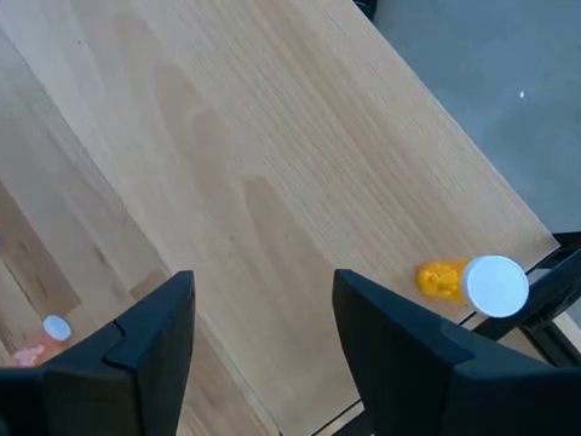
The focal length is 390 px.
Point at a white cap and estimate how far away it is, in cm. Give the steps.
Pixel: (495, 282)
Opposite edges: (461, 286), (528, 286)
Span in the image = 528 − 461 = 67 px
True span ≈ 2.8 cm
Depth = focal length × true span ÷ span in the image = 390 × 2.8 ÷ 67 = 16.3 cm
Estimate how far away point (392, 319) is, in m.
0.075
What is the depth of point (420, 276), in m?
0.228
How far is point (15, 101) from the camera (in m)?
0.410
